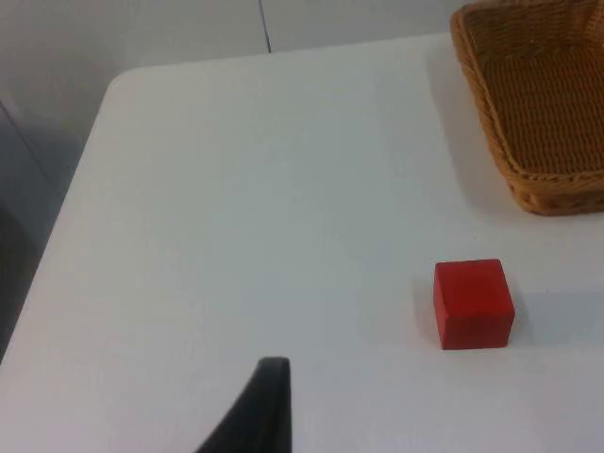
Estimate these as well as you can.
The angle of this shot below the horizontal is 47°.
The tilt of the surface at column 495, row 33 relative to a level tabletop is 74°.
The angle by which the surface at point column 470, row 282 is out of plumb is 89°.
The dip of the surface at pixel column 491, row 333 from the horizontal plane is 89°.
